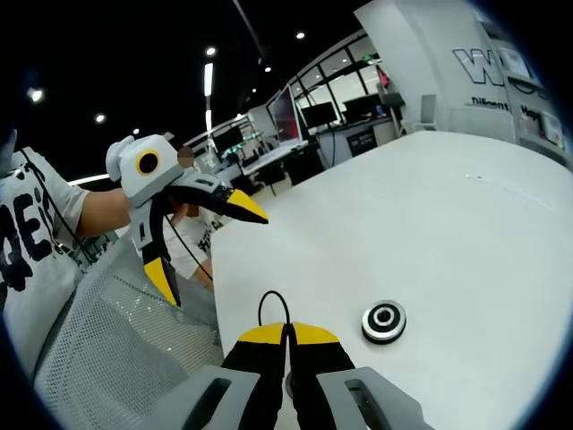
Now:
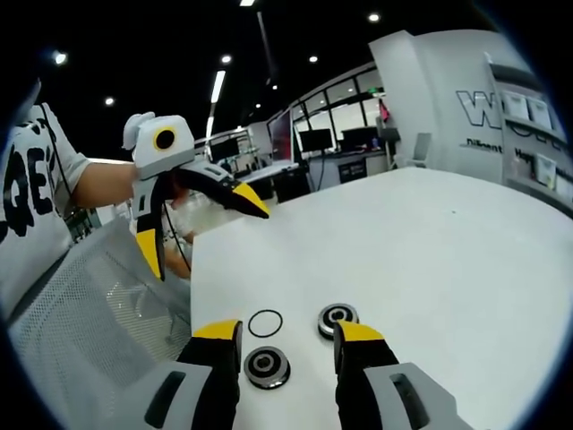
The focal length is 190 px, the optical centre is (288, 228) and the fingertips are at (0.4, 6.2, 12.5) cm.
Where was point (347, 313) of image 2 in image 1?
[394, 313]
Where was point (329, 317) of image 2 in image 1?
[374, 318]
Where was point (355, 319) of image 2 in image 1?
[403, 319]
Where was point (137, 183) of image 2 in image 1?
[133, 211]
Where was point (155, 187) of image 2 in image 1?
[151, 211]
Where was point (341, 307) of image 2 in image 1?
[387, 305]
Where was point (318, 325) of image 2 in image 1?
[361, 328]
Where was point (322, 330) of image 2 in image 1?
[367, 333]
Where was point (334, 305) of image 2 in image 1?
[378, 302]
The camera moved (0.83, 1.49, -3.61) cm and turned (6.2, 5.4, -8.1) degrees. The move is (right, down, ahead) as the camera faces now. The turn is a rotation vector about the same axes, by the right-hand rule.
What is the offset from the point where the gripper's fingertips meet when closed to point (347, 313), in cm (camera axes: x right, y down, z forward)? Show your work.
Match in image 1: (394, 313)
Lens distortion: too large to triangulate
Depth by eye: about 17.4 cm
Right of the camera: about 6.1 cm
Down from the camera: about 8.8 cm
Offset = (right, down, depth) - fingertips = (6.1, 8.8, 17.4) - (0.4, 6.2, 12.5) = (5.7, 2.6, 4.9) cm
Between the fingers? no
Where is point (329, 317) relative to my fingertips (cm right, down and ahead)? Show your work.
Match in image 1: (374, 318)
Lens distortion: too large to triangulate
Depth by eye: about 17.6 cm
Right of the camera: about 4.2 cm
Down from the camera: about 9.1 cm
Offset = (right, down, depth) - fingertips = (4.2, 9.1, 17.6) - (0.4, 6.2, 12.5) = (3.8, 2.9, 5.1) cm
Between the fingers? no
